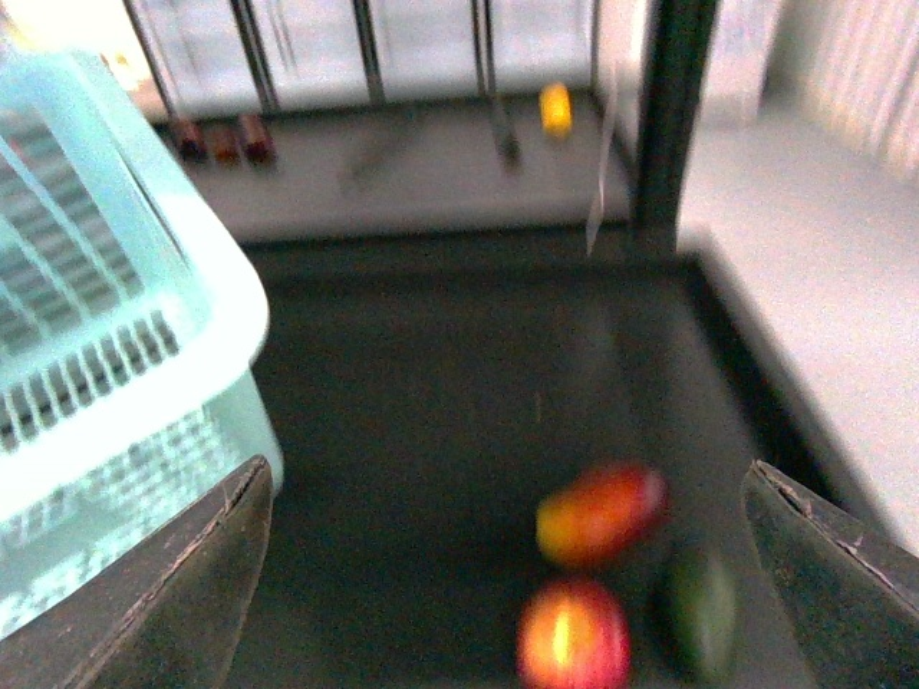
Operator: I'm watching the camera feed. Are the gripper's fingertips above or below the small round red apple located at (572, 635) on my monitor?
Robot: In the camera image, the gripper's fingertips are above the small round red apple located at (572, 635).
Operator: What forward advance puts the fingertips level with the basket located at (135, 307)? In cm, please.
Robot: 31.7 cm in the pointing direction.
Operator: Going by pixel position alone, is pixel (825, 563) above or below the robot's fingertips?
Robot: In the picture, pixel (825, 563) is below the robot's fingertips.
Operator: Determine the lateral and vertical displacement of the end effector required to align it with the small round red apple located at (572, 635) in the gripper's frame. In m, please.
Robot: Go 0.067 m to the right and 0.288 m down.
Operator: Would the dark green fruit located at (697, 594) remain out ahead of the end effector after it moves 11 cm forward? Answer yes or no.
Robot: Yes
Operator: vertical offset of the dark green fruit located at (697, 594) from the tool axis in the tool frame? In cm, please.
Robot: The up/down move of the end effector in its own frame that lines it up with the dark green fruit located at (697, 594) is 29.1 cm down.
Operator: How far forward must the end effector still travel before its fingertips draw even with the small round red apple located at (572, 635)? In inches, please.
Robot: Around 6.3 in forward.
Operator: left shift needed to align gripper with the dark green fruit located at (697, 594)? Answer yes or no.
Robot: No
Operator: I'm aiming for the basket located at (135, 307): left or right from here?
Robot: Going by the photo, left.
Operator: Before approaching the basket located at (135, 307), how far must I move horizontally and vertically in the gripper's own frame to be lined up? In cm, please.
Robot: The alignment correction needed for the basket located at (135, 307) in gripper coordinates is 25.8 cm to the left and 11.9 cm down.
